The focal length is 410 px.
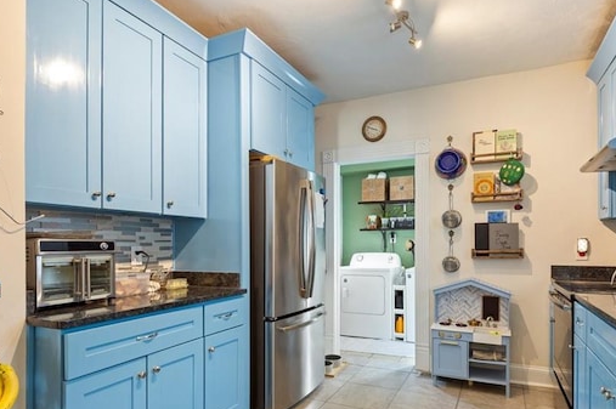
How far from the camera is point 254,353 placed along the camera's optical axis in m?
2.71

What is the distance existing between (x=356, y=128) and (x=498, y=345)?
2281 mm

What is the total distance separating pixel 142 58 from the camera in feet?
7.43

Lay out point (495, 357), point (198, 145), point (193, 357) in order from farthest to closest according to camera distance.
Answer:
point (495, 357), point (198, 145), point (193, 357)

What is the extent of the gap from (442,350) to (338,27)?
2516 millimetres

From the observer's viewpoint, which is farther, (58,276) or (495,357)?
(495,357)

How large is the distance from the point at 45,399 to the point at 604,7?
3.50 metres

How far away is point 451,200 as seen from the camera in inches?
142

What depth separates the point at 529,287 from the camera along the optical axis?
3330 millimetres

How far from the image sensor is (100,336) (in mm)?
1659

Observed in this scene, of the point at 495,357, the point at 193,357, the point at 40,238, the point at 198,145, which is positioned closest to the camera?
the point at 40,238

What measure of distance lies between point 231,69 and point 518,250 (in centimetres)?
259

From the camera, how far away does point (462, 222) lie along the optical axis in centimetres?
356

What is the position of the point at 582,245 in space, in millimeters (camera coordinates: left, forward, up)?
(-2087, 3145, -316)

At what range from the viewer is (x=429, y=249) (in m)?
3.67

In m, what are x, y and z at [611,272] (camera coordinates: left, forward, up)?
(-2.26, 3.07, -0.51)

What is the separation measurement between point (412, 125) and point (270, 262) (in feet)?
6.49

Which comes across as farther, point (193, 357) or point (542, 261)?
point (542, 261)

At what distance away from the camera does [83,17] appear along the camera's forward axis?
6.43 feet

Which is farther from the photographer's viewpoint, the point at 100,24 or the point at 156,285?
the point at 156,285

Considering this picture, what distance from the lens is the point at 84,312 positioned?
1.75 m

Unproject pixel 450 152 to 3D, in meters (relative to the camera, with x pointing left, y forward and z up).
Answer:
(-1.23, 3.59, 0.45)

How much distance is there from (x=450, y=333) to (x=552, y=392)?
887 mm
